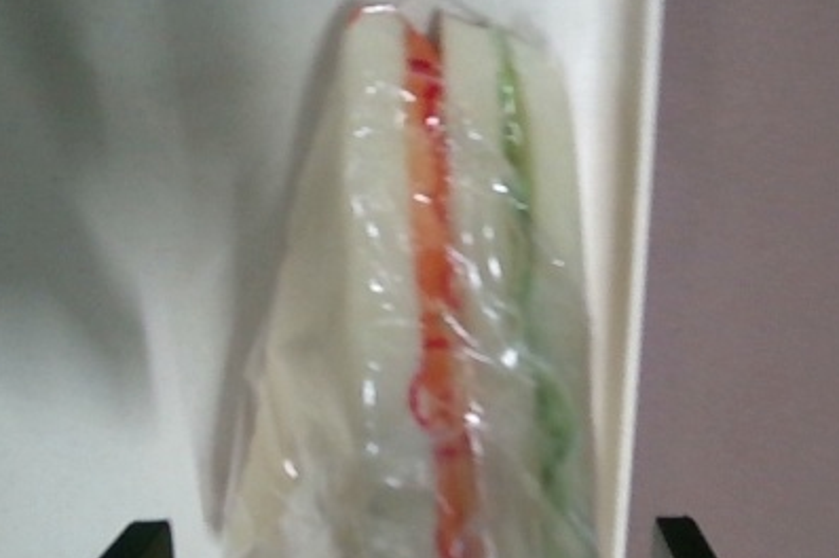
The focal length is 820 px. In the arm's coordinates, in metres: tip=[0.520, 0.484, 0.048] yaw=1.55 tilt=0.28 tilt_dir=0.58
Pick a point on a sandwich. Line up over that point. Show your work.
Sandwich: pixel (442, 438)
Where the gripper would land: (421, 525)
Error right in the picture ≈ 0.005 m
Error up in the picture ≈ 0.023 m
Picture right, in the arm's axes = (cos(yaw), sin(yaw)) = (cos(1.55), sin(1.55)) = (0.021, 1.000)
Picture up, in the arm's axes = (-sin(yaw), cos(yaw)) = (-1.000, 0.021)
Move = error right · picture right + error up · picture up = 0.005 · (0.021, 1.000) + 0.023 · (-1.000, 0.021) = (-0.023, 0.005) m
Goal = tip + move = (0.520, 0.484) + (-0.023, 0.005) = (0.497, 0.489) m
Distance to move = √((-0.023)² + 0.005²) = 0.024 m
Lined up to begin with (within 0.02 m)? 0.024 ≥ 0.02, so no
